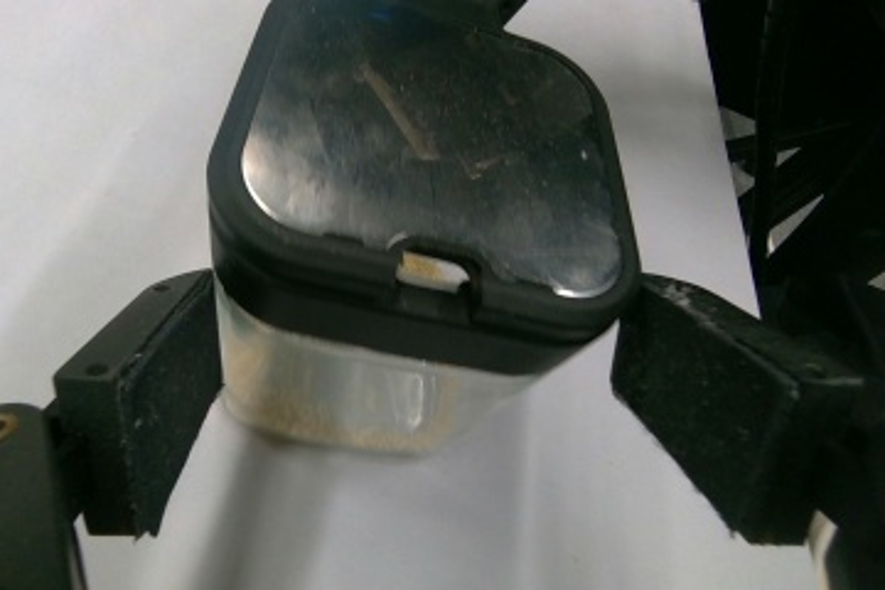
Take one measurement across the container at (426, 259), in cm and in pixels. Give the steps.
Physical span ≈ 6.7 cm
Edges: (212, 226), (630, 226)
Span in the image = 630 − 212 = 418 px
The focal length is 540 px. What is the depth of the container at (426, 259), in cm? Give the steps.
Distance from the camera = focal length × physical span / span in the image = 540 × 6.7 / 418 = 8.7 cm
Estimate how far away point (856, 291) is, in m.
0.28
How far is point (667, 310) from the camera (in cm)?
8.6
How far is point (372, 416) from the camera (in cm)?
12.8
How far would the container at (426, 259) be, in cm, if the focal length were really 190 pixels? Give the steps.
Distance from the camera = focal length × physical span / span in the image = 190 × 6.7 / 418 = 3.0 cm
